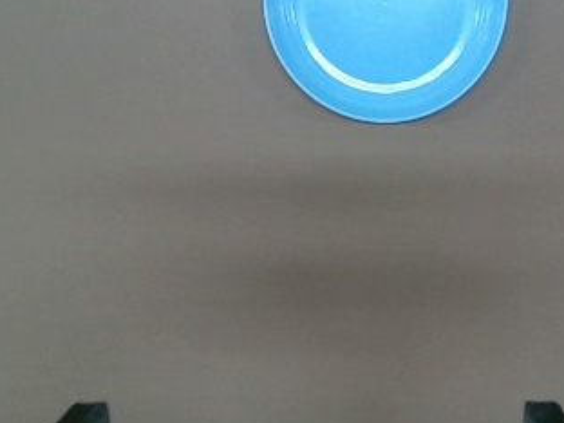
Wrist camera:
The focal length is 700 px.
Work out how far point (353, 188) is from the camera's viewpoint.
24in
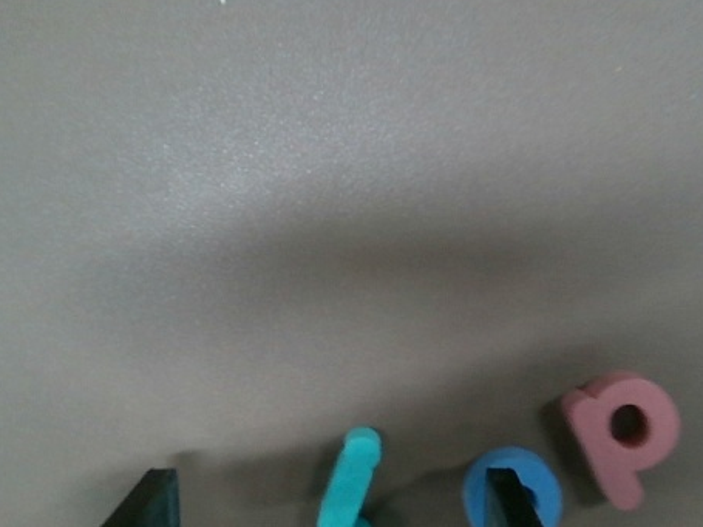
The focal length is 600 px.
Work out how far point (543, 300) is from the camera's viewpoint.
6in
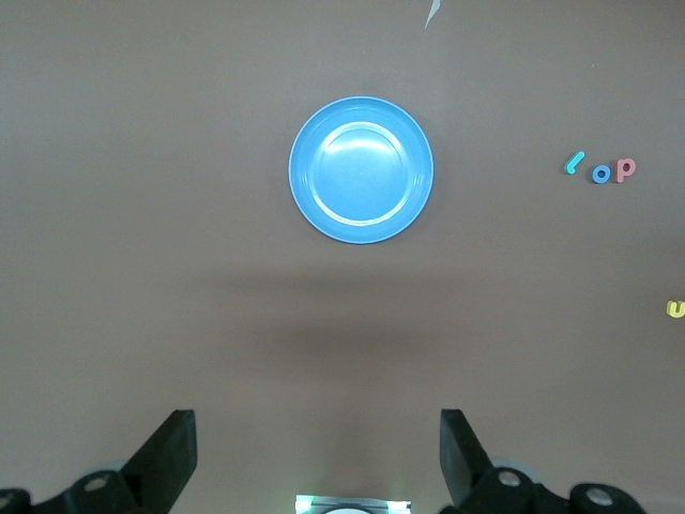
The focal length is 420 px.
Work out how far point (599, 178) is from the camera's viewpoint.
23in
